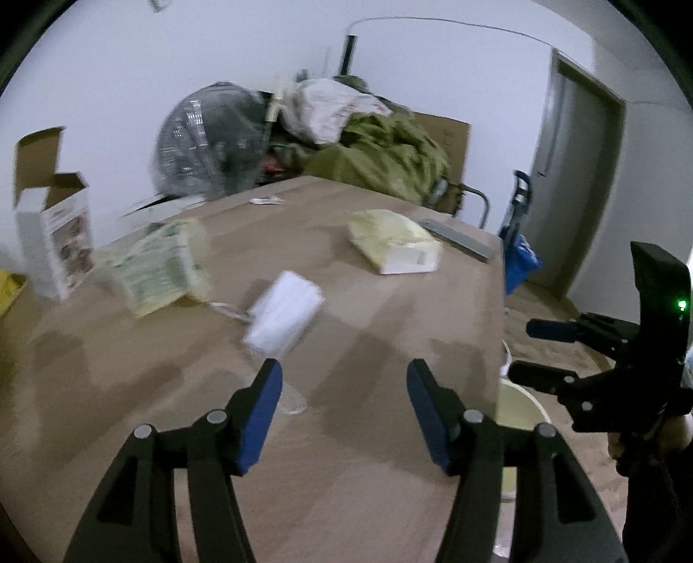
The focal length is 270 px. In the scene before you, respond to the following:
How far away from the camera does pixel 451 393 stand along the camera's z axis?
8.7cm

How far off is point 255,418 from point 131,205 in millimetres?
775

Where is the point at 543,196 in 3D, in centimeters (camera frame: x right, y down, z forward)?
(179.8, -87.0, 174.8)

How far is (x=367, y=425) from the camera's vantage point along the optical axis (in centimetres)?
17.8

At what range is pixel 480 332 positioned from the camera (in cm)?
28.3

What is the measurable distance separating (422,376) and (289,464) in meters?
0.112

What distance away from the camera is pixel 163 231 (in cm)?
19.9

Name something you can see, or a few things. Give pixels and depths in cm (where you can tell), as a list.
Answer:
- yellow tissue pack [394, 241]: 33.5 cm
- open white box [56, 243]
- white bin [526, 409]: 35.9 cm
- crumpled green-yellow wrapper [158, 266]: 20.9 cm
- brown table [368, 347]: 24.4 cm
- white face mask [284, 318]: 23.8 cm

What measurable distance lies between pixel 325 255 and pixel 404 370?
207mm

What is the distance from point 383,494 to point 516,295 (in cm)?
229.9

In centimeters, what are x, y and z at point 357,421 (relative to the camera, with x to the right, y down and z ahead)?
(1.1, 9.4, 18.0)

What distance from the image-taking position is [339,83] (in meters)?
0.801

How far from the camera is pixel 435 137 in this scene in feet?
5.198

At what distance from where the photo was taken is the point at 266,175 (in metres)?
0.858

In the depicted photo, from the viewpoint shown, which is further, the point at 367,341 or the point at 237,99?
the point at 237,99

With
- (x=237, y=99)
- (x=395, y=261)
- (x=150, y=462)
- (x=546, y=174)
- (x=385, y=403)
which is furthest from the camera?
(x=546, y=174)

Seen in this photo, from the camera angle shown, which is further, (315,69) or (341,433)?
(315,69)

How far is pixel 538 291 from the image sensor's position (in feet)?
6.784
